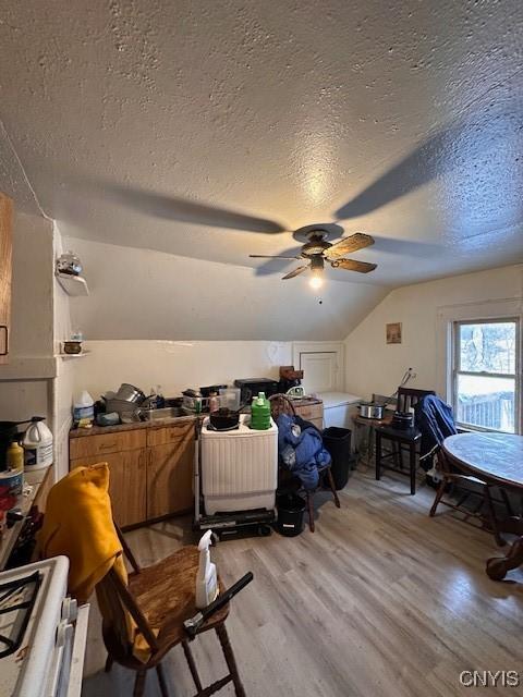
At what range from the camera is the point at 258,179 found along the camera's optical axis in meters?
1.33

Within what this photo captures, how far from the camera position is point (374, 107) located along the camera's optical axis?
93 cm

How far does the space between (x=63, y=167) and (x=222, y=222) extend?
83 cm

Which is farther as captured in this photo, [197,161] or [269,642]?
[269,642]

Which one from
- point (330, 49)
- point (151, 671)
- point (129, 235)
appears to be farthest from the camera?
point (129, 235)

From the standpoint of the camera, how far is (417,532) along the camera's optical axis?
94.7 inches

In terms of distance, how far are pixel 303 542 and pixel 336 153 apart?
2587 millimetres

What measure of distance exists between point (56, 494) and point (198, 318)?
2334mm

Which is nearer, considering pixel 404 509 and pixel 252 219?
pixel 252 219

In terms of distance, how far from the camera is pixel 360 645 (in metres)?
1.50

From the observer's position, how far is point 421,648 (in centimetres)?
148

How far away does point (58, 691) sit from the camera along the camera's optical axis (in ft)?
2.20

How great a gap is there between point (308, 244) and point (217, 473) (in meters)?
1.80

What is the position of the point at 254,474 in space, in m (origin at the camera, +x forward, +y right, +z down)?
(2.27, -0.06, 0.99)

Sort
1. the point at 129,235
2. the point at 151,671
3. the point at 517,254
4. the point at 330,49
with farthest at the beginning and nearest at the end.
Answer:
the point at 517,254
the point at 129,235
the point at 151,671
the point at 330,49

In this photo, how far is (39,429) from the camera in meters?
1.56

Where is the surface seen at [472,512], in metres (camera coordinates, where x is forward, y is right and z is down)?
(2.65, 1.93, 1.50)

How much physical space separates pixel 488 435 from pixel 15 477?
3.44 m

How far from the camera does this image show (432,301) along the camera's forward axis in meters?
3.46

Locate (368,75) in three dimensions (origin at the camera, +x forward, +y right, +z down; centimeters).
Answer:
(82, 30, -77)

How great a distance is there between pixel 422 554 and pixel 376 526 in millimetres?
403

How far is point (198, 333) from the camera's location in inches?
131

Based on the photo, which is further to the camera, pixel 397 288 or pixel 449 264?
pixel 397 288
